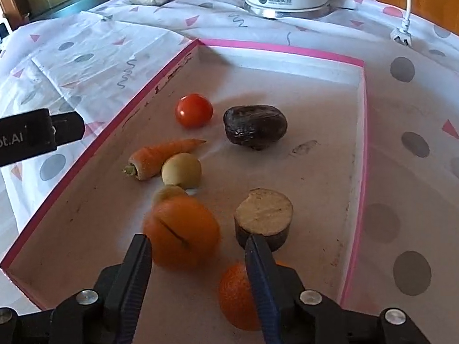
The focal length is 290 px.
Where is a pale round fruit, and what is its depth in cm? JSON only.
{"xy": [182, 171], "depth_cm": 19.1}
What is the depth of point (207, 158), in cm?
22.2
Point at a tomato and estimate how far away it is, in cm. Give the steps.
Pixel: (194, 110)
Edges: (176, 120), (210, 103)
Size in the image = √((210 - 176)² + (120 - 103)²) = 38 px
True size ≈ 3.1 cm
Depth = focal length · true size / size in the image = 290 · 3.1 / 38 = 23.7 cm
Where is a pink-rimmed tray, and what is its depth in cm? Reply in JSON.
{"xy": [362, 136], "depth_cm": 18.8}
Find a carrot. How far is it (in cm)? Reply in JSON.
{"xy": [163, 156], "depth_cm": 21.2}
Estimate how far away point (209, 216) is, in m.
0.157
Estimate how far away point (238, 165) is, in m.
0.213
